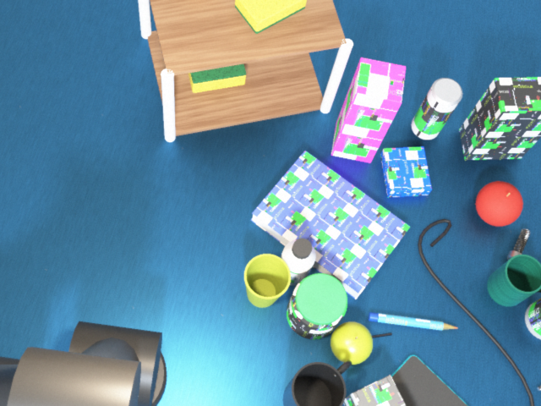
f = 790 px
1. Which is at less depth: point (x=310, y=106) or the bottle located at (x=298, y=259)? Format: JSON
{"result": "bottle located at (x=298, y=259)"}
2. Which is at less depth: point (x=143, y=381) or the box located at (x=368, y=109)? Format: JSON
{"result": "point (x=143, y=381)"}
3. is the mug located at (x=317, y=386) further away than 96cm from cam
Format: JSON
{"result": true}
4. what depth is the bolt located at (x=520, y=244) at
Measure in centimeters. Format: JSON
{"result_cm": 135}
5. At what distance from the camera does point (x=366, y=137) appear? Measure in centimeters. Format: JSON
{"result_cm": 131}
6. Work out how far point (x=223, y=83) is from the camera's viewpoint. Measure in centimeters. Format: JSON
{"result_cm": 140}
